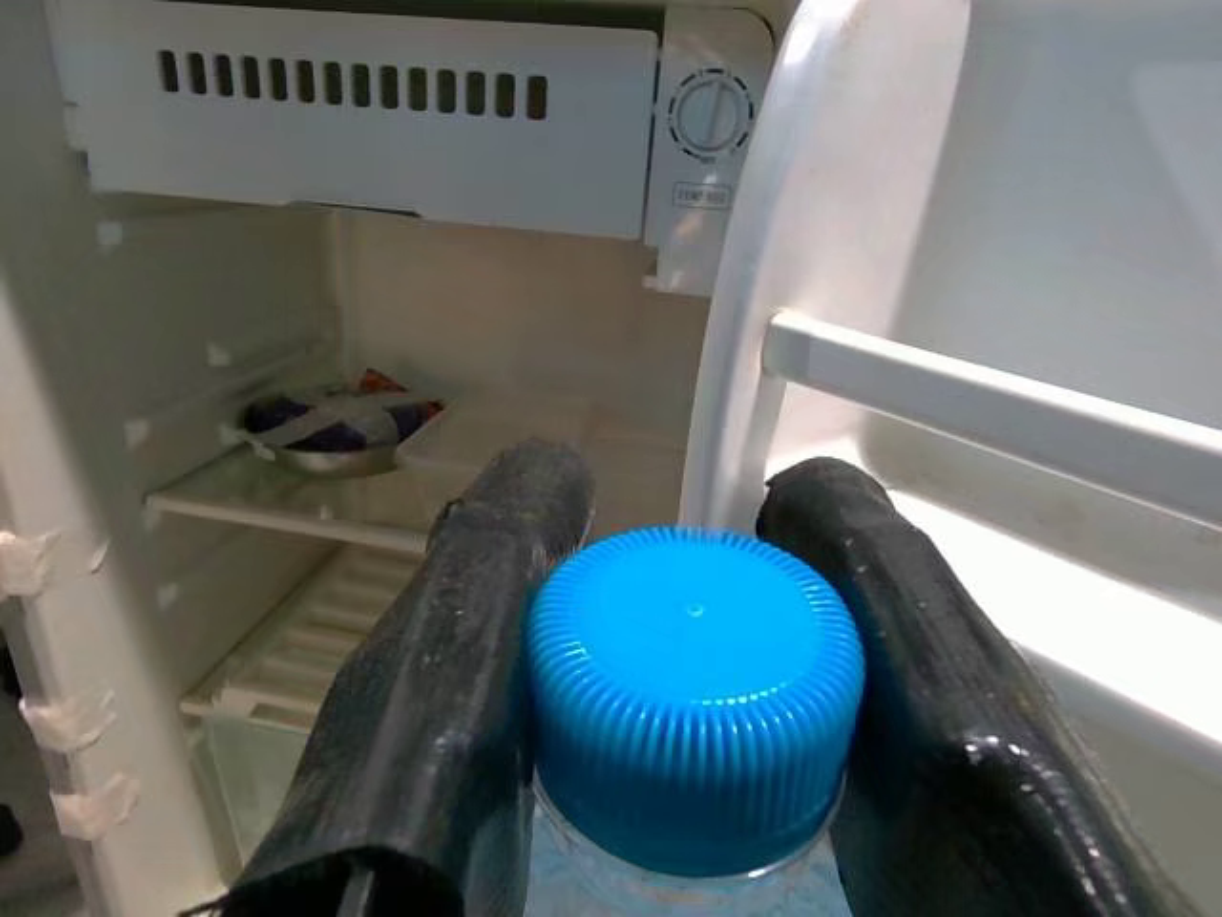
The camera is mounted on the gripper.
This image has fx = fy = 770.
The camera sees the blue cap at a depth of 6.0 centimeters.
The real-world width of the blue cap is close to 2.7 centimeters.
